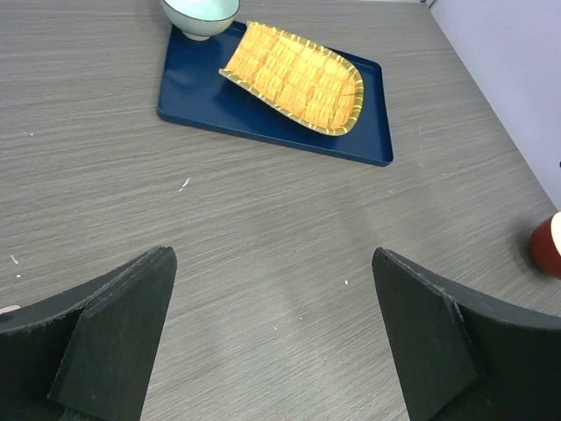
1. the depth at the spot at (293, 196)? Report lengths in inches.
18.5 inches
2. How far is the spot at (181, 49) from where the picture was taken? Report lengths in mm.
498 millimetres
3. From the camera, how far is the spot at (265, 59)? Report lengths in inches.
20.6 inches
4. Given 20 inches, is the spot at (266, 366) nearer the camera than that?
yep
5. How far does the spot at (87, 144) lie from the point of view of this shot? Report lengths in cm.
40.0 centimetres
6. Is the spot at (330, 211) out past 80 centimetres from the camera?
nope
